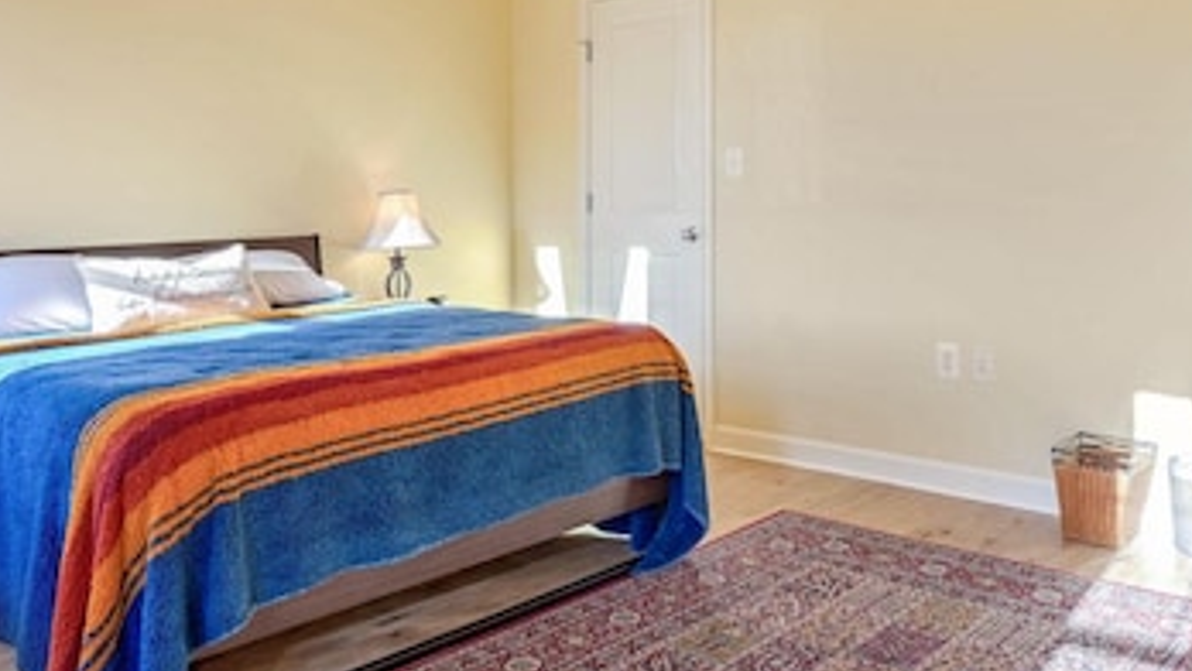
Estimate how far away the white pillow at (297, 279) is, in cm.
405.1
